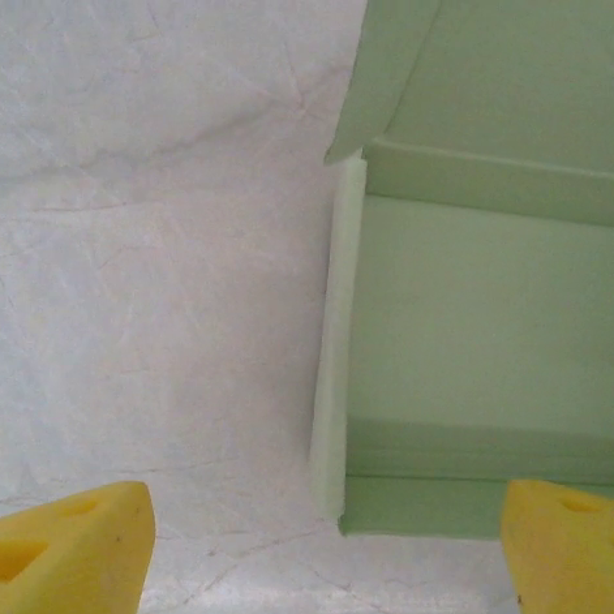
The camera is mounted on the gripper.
Prompt: Work out how much the end effector should move sideways and vertically to point at the box @ (536, 280). In cm, please.
Response: right: 7.9 centimetres and up: 0.0 centimetres

Prompt: How far should I advance the hand so its fingertips are level with the box @ (536, 280) in cm?
Response: around 10.8 centimetres

